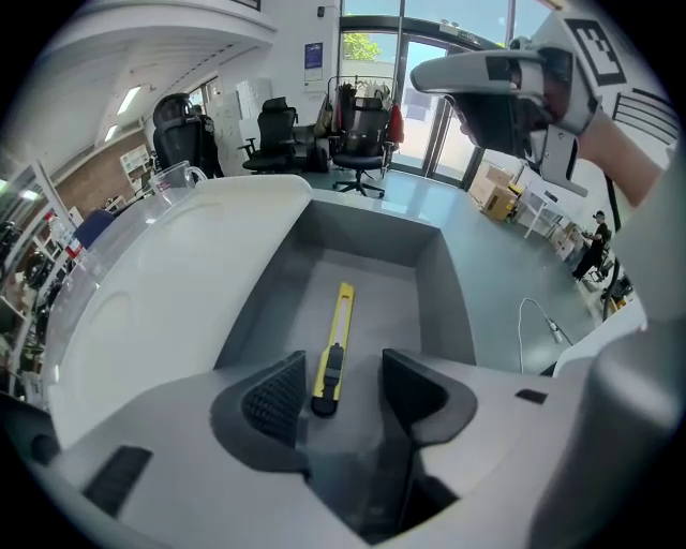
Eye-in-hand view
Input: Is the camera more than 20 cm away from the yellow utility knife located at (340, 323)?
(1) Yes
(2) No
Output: 2
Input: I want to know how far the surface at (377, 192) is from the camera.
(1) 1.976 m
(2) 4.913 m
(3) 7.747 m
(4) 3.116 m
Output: 1
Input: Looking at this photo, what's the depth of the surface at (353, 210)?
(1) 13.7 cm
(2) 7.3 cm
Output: 1
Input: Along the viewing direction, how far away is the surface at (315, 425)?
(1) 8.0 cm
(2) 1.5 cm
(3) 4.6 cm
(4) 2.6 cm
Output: 1
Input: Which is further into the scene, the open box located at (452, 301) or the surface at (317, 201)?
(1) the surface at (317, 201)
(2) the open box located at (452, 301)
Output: 1
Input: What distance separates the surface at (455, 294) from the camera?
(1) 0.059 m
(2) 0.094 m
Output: 2
